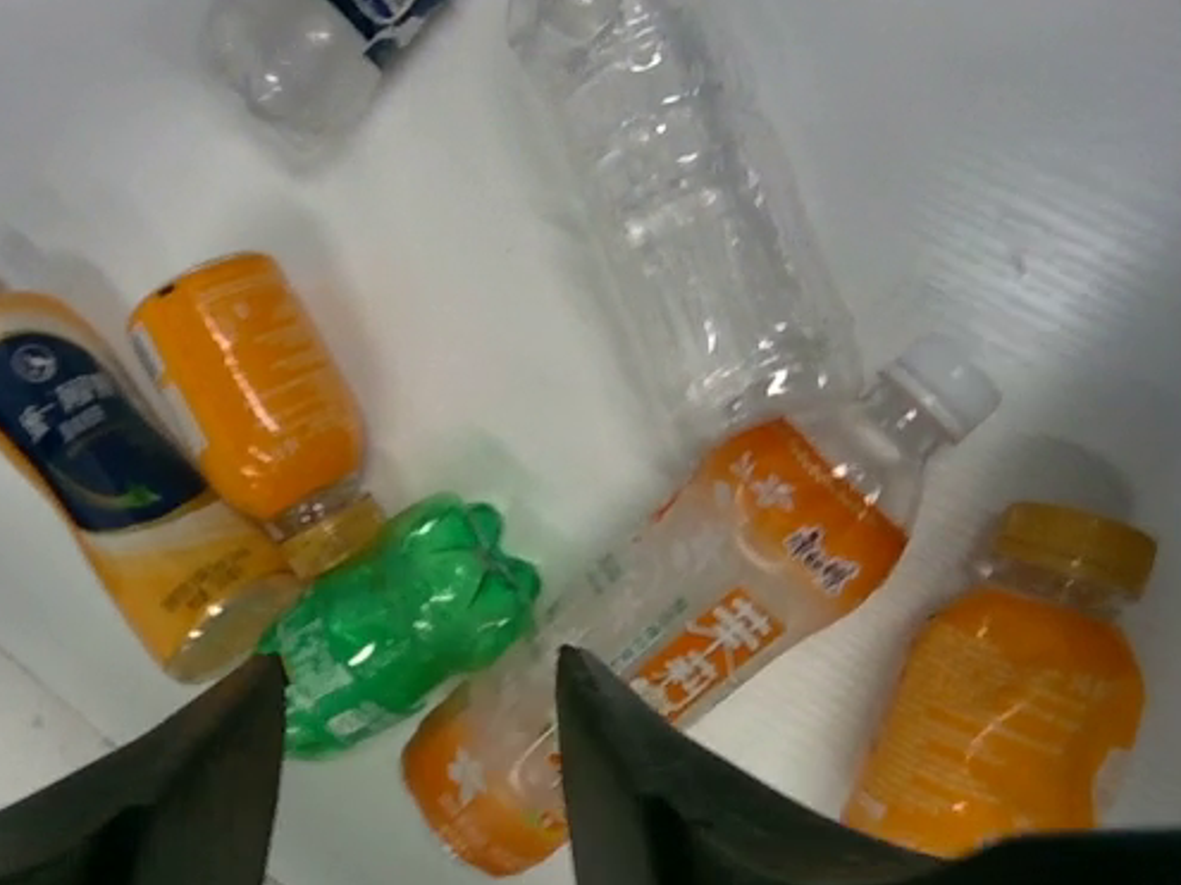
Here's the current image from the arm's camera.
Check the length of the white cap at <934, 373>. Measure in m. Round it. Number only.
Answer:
0.03
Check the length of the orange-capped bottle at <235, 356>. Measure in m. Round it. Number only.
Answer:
0.11
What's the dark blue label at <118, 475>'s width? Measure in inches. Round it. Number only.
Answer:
2
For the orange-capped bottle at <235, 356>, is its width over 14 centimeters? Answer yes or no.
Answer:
no
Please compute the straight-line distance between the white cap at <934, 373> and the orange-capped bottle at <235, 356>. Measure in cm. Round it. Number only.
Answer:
22
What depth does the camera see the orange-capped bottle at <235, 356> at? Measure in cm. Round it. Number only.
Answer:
33
